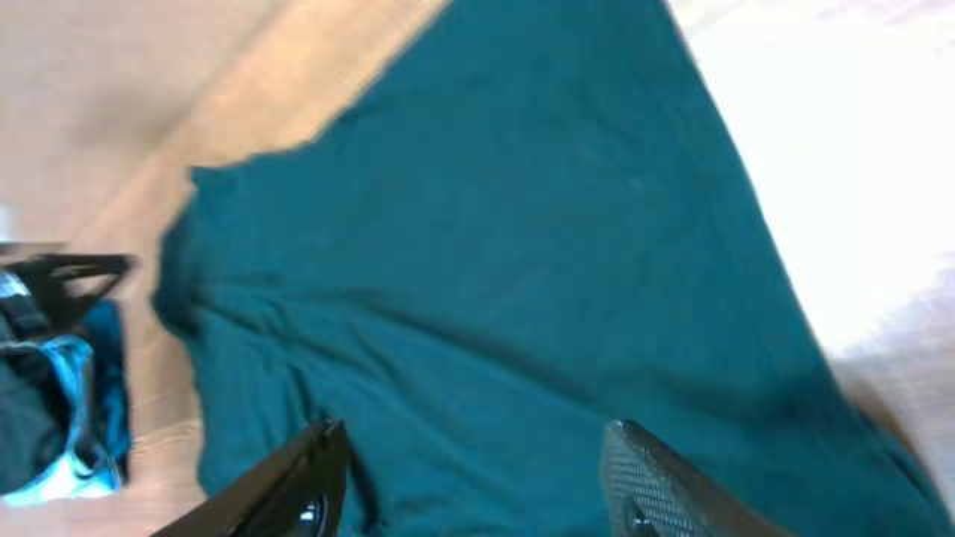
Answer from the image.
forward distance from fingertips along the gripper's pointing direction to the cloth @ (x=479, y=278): 235 mm
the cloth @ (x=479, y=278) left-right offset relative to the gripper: 3 mm to the right
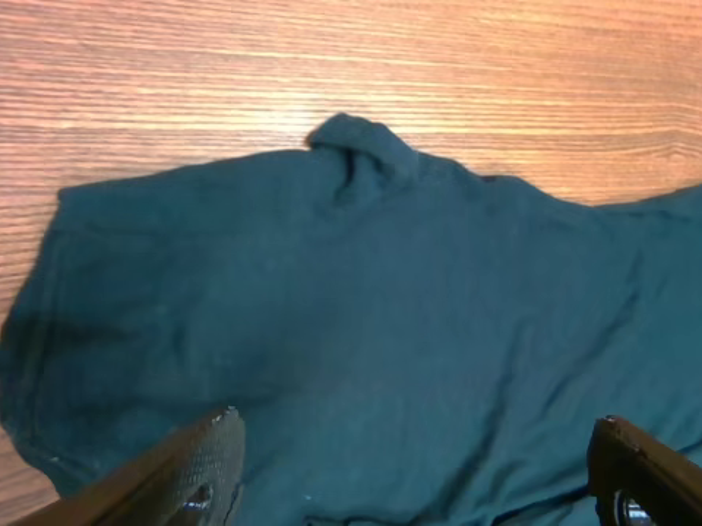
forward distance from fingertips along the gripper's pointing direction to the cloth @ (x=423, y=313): 180 mm
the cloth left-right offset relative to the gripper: 2 mm to the right
